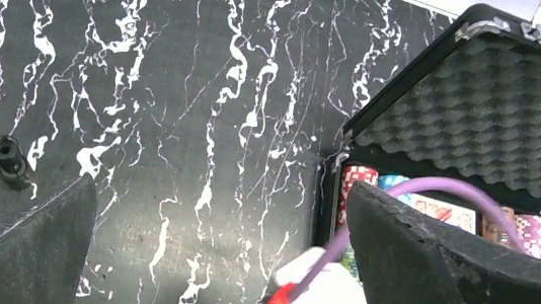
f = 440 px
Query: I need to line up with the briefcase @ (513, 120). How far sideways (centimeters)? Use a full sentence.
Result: The lateral shift required before the jaws line up with the briefcase @ (513, 120) is 28.7 cm right.
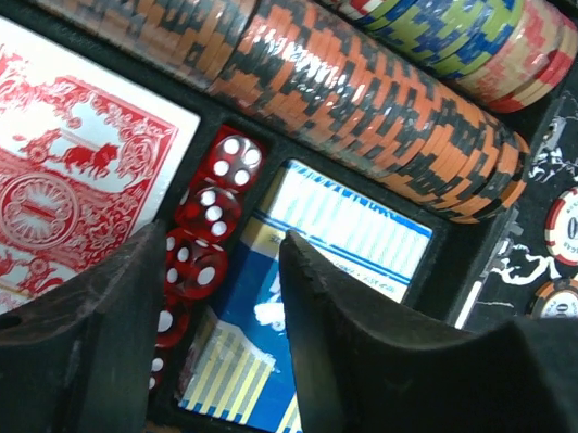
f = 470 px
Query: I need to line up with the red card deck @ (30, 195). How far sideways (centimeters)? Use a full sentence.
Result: The lateral shift required before the jaws line up with the red card deck @ (30, 195) is 5.4 cm left.
